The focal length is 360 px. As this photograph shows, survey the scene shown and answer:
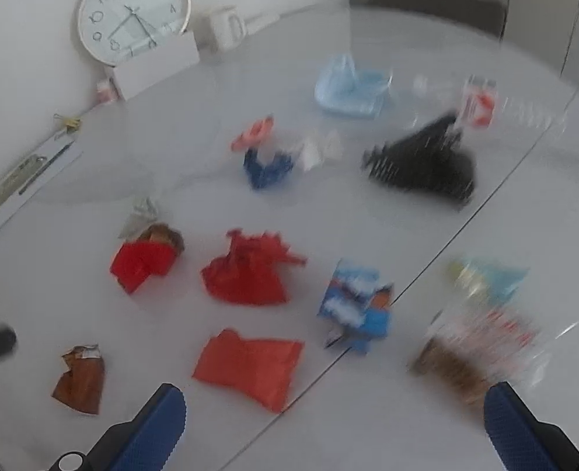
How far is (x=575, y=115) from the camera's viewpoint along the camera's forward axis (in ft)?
1.535

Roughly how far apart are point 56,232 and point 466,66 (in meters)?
0.761

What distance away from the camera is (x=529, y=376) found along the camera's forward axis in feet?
0.641

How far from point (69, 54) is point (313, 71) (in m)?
0.546

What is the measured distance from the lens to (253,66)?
0.667 meters

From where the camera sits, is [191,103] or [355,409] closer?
[355,409]

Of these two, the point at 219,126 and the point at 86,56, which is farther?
the point at 86,56

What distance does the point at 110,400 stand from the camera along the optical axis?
269 mm

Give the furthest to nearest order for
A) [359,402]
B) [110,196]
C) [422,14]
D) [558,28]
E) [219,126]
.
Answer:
[558,28], [422,14], [219,126], [110,196], [359,402]

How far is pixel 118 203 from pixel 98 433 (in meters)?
0.293

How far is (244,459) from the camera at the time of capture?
0.737 ft

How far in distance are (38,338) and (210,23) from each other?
0.725m

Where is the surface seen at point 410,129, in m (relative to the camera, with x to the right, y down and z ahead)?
(0.159, -0.148, 0.454)

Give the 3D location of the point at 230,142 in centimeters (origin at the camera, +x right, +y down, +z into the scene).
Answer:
(-8.3, -12.9, 48.4)

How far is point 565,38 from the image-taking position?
1.323m

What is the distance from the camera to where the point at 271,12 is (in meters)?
0.917

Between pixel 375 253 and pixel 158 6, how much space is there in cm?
73.9

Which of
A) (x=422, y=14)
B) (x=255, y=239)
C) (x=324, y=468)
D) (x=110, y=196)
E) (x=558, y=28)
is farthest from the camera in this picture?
(x=558, y=28)

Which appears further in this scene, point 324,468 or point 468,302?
point 468,302

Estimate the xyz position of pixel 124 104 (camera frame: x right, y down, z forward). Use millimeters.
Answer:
(-356, -287, 674)

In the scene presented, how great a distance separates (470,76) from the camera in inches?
22.19

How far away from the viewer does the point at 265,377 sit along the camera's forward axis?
0.247 m

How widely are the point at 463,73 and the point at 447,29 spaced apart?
31.9 cm
